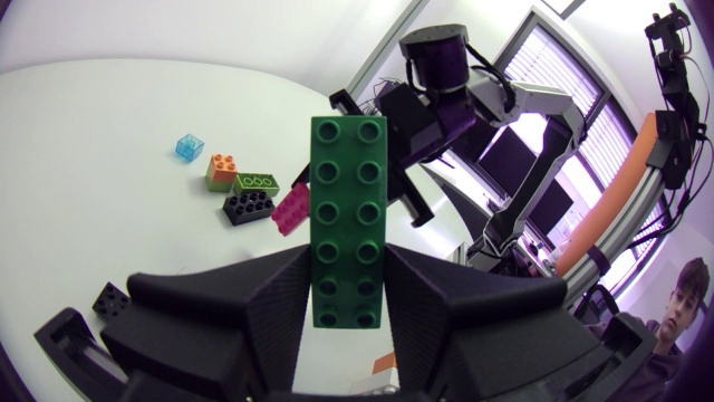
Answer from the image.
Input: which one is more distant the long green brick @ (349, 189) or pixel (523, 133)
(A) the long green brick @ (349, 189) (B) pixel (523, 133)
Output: (B) pixel (523, 133)
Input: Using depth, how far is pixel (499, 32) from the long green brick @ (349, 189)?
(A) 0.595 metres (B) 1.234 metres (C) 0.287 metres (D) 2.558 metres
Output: (D) 2.558 metres
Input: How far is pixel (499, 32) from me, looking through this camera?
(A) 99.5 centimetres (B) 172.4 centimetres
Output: (B) 172.4 centimetres
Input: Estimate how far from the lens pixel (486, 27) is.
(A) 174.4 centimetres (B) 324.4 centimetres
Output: (A) 174.4 centimetres
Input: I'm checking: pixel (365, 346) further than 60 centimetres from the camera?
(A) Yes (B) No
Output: (B) No
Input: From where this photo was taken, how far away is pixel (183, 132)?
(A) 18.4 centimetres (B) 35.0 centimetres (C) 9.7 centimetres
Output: (B) 35.0 centimetres
